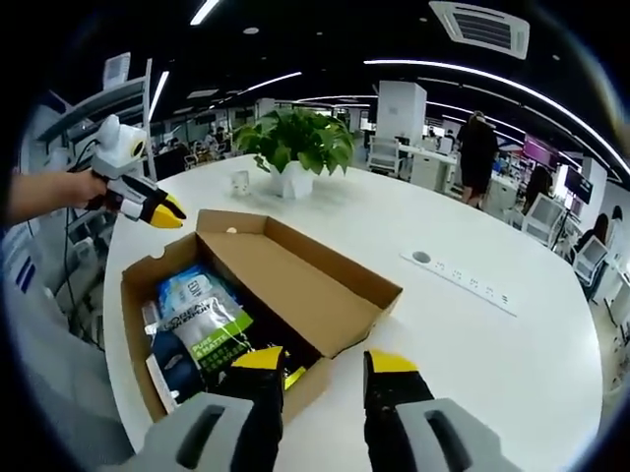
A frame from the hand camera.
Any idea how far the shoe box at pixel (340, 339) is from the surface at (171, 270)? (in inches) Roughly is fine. 12 inches.
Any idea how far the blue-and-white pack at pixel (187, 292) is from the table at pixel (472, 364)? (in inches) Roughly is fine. 17 inches.
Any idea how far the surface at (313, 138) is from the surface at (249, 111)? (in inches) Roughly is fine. 273 inches.
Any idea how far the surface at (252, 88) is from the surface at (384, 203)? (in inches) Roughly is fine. 254 inches.
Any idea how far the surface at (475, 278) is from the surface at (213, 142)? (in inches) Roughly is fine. 250 inches.
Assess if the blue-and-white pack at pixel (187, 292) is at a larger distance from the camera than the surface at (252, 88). No.
